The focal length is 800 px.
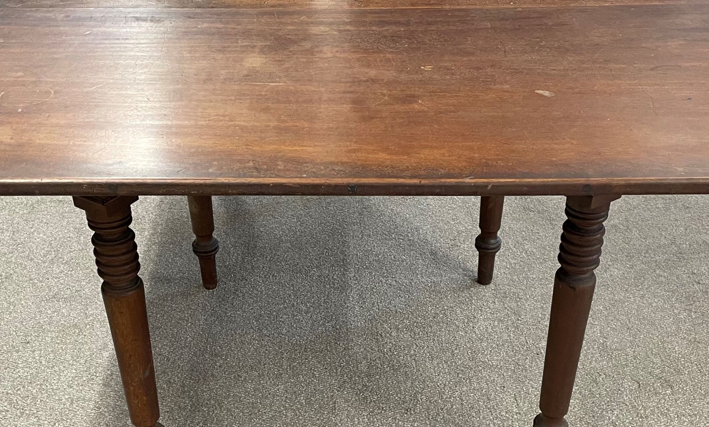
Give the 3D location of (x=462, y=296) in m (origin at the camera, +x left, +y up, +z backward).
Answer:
(-0.24, -0.19, -1.82)

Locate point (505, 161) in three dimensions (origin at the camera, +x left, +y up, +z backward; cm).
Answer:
(-18, 6, -94)

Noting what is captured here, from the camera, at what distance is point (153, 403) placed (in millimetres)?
1303

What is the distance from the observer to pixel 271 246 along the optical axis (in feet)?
6.52

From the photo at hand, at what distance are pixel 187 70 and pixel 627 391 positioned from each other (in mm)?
1034

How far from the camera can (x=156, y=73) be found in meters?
1.14

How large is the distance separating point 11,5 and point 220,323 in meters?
0.77

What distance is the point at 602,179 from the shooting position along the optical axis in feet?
2.99

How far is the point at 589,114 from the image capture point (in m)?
1.04

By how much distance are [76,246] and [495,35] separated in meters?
1.22

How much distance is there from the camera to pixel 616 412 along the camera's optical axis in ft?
5.02

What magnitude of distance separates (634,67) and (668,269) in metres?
0.90

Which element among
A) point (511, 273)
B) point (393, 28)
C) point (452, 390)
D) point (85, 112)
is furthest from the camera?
point (511, 273)

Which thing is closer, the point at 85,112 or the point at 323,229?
the point at 85,112

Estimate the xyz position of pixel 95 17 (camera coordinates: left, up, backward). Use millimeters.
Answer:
(431, 326, -1318)

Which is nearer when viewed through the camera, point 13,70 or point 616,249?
point 13,70

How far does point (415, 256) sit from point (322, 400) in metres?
0.52

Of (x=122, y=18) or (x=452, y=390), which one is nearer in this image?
(x=122, y=18)

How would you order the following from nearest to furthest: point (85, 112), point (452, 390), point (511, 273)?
point (85, 112) → point (452, 390) → point (511, 273)

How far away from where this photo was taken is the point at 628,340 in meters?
1.70

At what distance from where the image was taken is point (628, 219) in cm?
210

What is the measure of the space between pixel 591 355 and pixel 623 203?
2.11 feet

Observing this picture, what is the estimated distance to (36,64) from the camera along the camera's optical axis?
1.16 m
